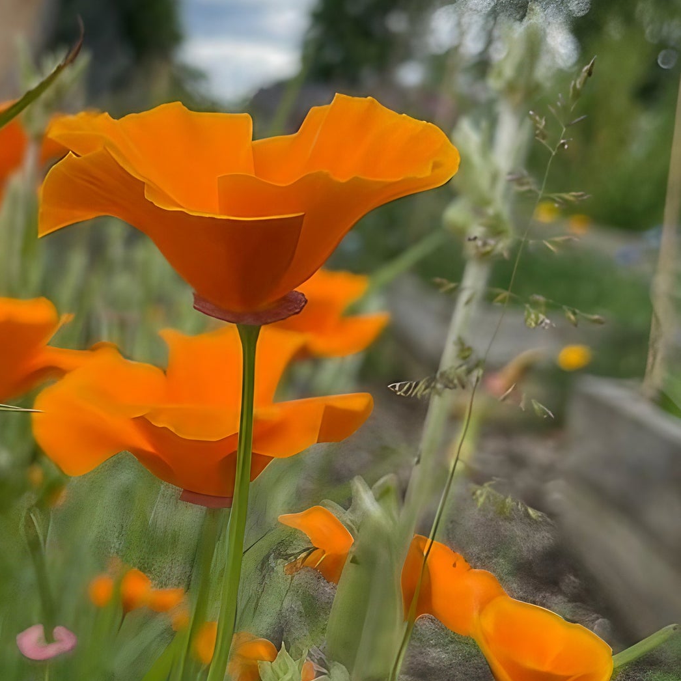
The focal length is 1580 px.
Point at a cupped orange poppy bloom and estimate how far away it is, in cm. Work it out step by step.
Pixel: (241, 187)
Endpoints: (43, 194), (453, 171)
Span in the image = √((453 - 43)² + (194 - 171)²) = 411 px
Actual span ≈ 7.7 cm
Depth = focal length · actual span / span in the image = 1580 · 7.7 / 411 = 29.6 cm
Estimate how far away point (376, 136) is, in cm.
30.9
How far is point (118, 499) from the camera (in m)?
0.339
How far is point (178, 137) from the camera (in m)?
0.318
